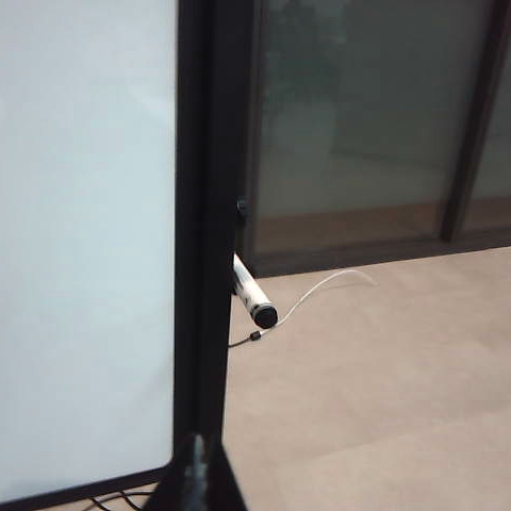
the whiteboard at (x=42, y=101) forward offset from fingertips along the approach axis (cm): 19.3
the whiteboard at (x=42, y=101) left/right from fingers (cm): 10.3 to the left
